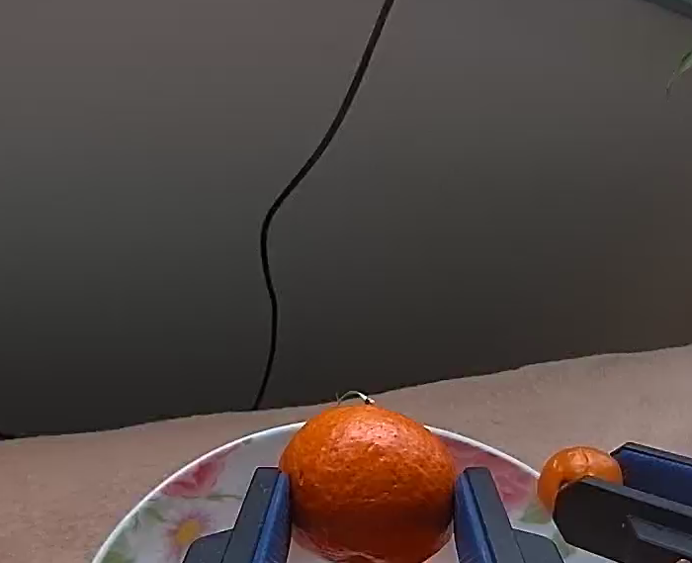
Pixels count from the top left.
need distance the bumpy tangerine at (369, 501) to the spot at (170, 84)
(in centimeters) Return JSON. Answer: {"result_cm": 22.7}
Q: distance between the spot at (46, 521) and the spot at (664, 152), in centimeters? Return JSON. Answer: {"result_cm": 46.9}
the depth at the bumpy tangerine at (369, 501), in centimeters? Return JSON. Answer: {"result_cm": 11.0}
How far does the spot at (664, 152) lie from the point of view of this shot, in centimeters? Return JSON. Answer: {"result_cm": 42.6}
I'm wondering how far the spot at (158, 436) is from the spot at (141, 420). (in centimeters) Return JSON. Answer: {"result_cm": 21.8}
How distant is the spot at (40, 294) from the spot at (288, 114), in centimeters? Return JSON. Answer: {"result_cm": 16.9}
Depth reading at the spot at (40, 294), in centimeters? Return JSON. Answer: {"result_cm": 31.2}
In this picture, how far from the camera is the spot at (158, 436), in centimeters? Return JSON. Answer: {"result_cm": 21.2}
